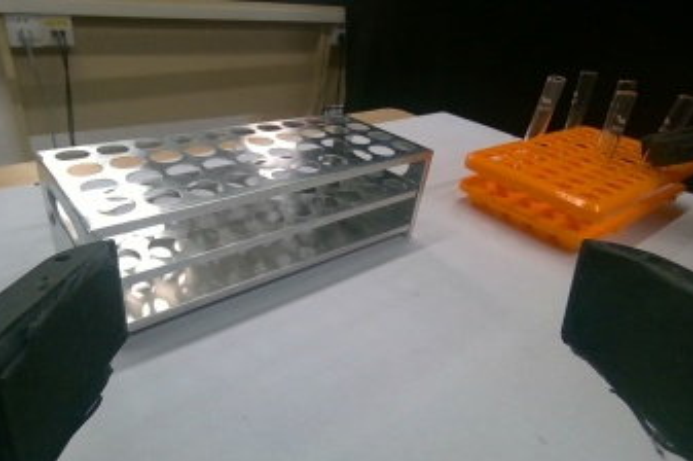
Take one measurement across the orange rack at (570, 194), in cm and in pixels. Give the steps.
Real size ~ 15.7 cm
Opposite edges: (479, 150), (647, 211)
Size in the image = sqrt((647 - 479)**2 + (211 - 150)**2) = 179 px
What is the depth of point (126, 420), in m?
0.20
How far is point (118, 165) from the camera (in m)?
0.26
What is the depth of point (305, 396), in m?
0.22
